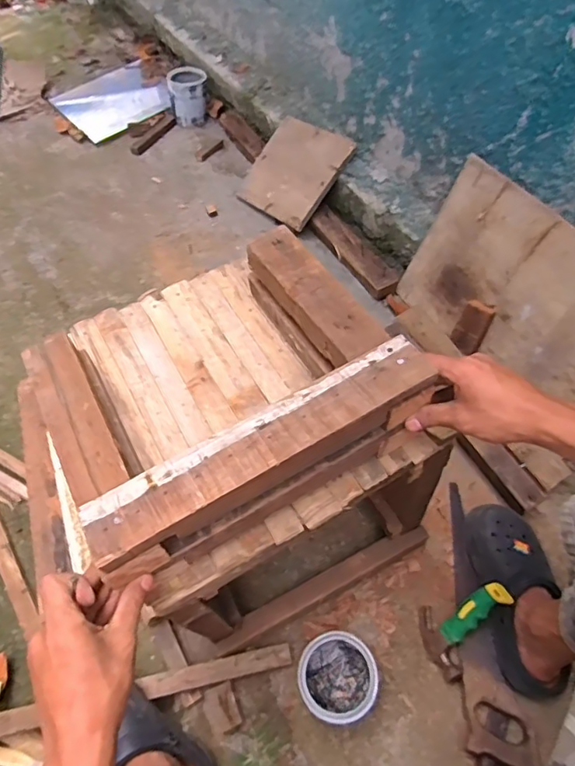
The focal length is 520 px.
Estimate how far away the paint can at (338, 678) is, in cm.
75.8
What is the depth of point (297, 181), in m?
1.343
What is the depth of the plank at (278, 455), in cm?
46.1
